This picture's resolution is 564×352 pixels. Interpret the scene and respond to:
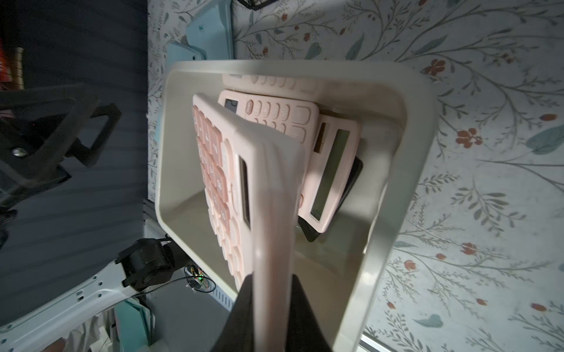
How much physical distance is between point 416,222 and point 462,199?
0.046 metres

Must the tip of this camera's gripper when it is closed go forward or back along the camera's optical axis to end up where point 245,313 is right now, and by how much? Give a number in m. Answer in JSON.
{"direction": "back", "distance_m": 0.031}

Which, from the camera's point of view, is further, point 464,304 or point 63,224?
point 63,224

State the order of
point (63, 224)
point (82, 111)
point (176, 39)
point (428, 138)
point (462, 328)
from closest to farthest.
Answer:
point (428, 138) < point (82, 111) < point (462, 328) < point (176, 39) < point (63, 224)

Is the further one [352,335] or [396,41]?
[396,41]

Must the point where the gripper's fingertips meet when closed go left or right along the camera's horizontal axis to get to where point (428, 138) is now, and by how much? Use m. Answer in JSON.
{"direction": "right", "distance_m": 0.080}

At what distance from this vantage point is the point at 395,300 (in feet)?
0.801

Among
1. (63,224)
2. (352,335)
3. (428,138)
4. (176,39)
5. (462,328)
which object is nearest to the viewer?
(428,138)

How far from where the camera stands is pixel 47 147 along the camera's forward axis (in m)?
0.146

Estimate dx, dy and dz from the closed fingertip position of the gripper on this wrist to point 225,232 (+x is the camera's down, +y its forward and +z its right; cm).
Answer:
(-1.1, 4.3, -3.4)

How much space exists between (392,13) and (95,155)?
1.261 feet

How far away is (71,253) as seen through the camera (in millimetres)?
557

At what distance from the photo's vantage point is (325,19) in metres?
0.268

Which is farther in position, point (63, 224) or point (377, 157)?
point (63, 224)

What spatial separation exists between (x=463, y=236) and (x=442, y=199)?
1.50 inches

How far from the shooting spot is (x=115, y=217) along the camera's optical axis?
2.047 feet

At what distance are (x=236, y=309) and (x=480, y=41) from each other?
11.28 inches

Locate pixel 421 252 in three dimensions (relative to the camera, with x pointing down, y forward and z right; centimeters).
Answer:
(8.6, 22.5, 16.9)

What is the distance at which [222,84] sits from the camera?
0.931 feet

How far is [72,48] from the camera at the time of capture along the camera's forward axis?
498mm

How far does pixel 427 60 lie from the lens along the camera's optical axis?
0.209 meters

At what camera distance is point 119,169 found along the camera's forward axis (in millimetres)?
614

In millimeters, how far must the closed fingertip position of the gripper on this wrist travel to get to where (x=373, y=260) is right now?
67

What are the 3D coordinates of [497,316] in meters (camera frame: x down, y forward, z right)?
(0.132, 0.193, 0.220)

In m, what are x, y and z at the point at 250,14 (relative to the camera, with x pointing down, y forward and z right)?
(-0.258, 0.345, -0.040)

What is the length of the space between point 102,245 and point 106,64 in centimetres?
50.2

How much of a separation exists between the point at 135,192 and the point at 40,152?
23.34 inches
